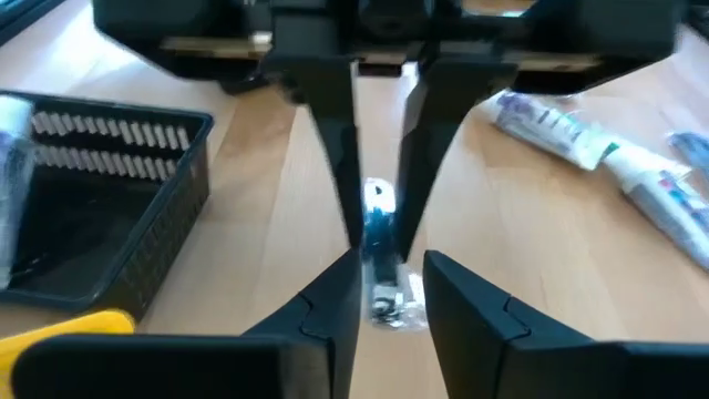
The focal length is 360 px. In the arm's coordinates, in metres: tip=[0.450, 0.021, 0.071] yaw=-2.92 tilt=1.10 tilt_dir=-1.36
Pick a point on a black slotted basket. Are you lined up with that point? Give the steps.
Black slotted basket: at (105, 205)
Where the gripper would land if it went straight down: (375, 354)
Offset right in the picture ≈ -0.160 m
Offset up in the picture ≈ 0.083 m
Picture right, in the arm's axes = (cos(yaw), sin(yaw)) = (cos(-2.92), sin(-2.92)) = (-0.976, -0.220)
Picture up, in the arm's axes = (-sin(yaw), cos(yaw)) = (0.220, -0.976)
Move = offset right × picture right + offset up × picture up = -0.160 × (-0.976, -0.220) + 0.083 × (0.220, -0.976) = (0.174, -0.046) m
Target = tip + move = (0.450, 0.021) + (0.174, -0.046) = (0.624, -0.025) m
Distance to move = √(0.174² + (-0.046)²) = 0.180 m
Lined up (within 0.02 m)? 0.180 ≥ 0.02, so no
